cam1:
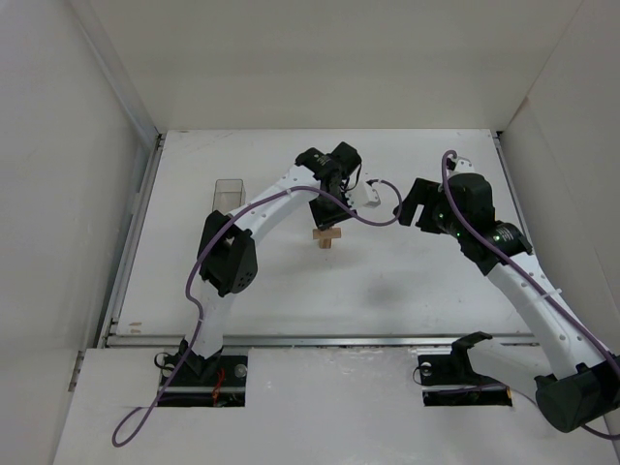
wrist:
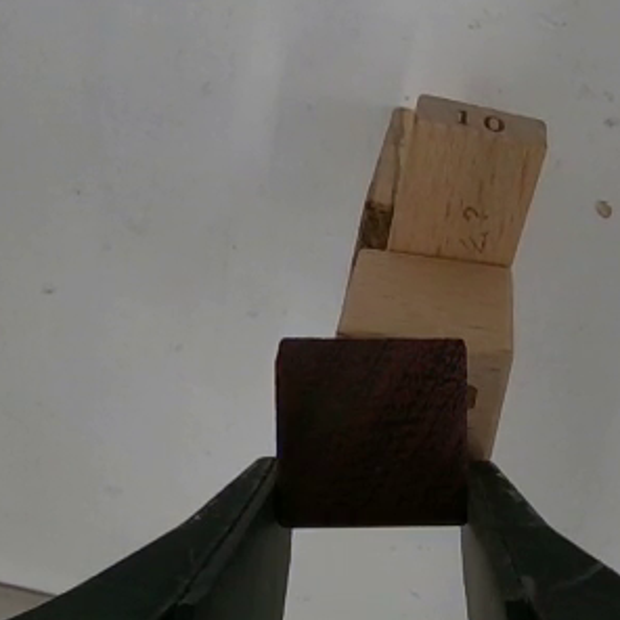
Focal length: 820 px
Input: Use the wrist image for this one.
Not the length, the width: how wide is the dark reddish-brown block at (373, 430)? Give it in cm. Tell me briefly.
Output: The dark reddish-brown block at (373, 430) is roughly 2.9 cm across.
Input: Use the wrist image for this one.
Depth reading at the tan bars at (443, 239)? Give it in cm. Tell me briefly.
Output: Looking through the camera, the tan bars at (443, 239) is about 15.5 cm away.
